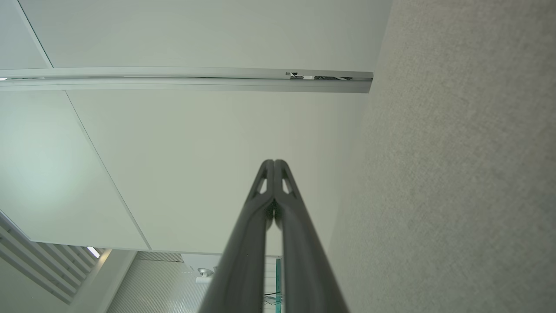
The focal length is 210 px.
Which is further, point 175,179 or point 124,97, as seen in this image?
point 175,179

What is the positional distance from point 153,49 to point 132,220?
906 millimetres

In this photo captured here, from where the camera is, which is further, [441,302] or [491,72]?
[441,302]

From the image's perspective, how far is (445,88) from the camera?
181mm

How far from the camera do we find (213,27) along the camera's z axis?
22.71 inches

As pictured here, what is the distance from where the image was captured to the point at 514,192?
124 mm

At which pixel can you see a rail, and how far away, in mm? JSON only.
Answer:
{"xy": [186, 78], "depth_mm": 667}

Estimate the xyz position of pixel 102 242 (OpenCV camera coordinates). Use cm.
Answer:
(-105.4, 53.7, 124.7)

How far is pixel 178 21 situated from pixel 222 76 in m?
0.18

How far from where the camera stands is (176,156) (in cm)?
84.8

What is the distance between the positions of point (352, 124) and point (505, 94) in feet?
1.96

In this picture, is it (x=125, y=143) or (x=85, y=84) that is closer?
(x=85, y=84)

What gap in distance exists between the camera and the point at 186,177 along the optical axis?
0.91 meters

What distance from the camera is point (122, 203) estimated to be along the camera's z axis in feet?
3.38

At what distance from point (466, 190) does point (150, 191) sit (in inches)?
43.53

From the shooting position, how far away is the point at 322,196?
92.1cm

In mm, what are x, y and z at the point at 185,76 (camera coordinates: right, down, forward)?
(-285, -243, 665)

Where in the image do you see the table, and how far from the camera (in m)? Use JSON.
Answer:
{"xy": [456, 174], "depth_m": 0.168}

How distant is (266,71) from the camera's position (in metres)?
0.64
